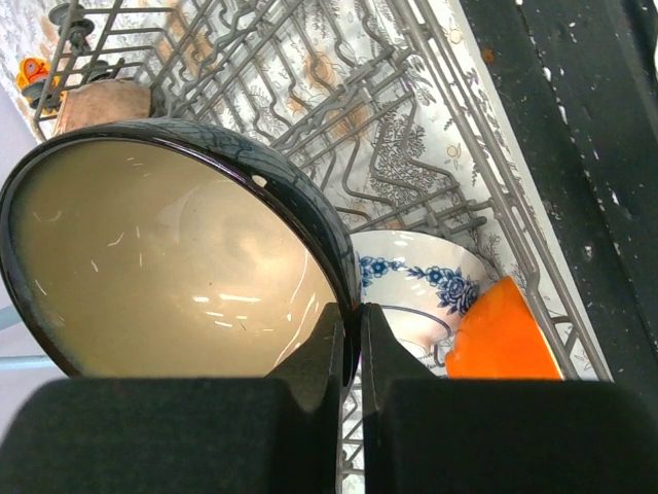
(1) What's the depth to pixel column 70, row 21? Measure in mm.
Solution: Roughly 370 millimeters from the viewpoint.
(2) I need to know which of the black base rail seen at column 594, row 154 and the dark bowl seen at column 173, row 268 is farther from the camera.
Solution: The more distant is the black base rail.
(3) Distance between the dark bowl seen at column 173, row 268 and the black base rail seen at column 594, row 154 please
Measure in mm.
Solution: approx 236 millimeters
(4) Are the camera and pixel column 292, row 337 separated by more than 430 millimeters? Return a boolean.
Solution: false
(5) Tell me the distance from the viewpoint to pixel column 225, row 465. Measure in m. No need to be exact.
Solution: Depth: 0.03 meters.
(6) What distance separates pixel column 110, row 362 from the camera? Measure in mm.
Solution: That's 181 millimeters.
